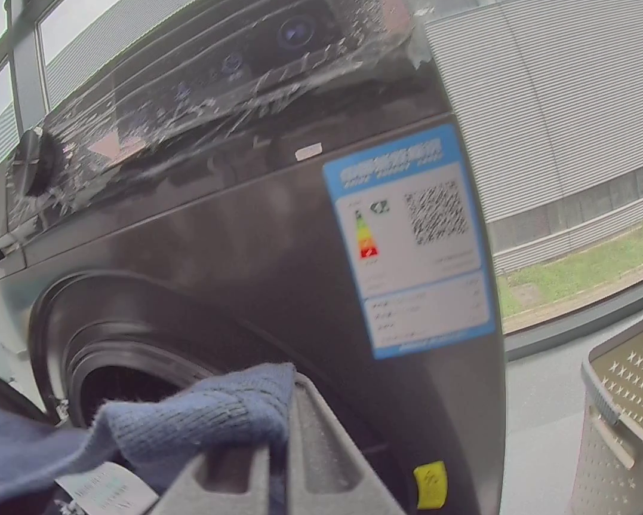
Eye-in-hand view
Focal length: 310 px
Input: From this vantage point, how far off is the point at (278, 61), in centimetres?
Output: 13.6 centimetres
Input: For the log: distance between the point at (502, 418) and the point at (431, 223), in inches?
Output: 5.5 inches
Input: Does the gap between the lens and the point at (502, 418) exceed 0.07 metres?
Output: yep
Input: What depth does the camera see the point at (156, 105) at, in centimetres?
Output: 15.6 centimetres
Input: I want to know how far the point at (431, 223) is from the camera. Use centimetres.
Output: 15.4 centimetres
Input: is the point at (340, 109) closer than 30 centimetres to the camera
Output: yep
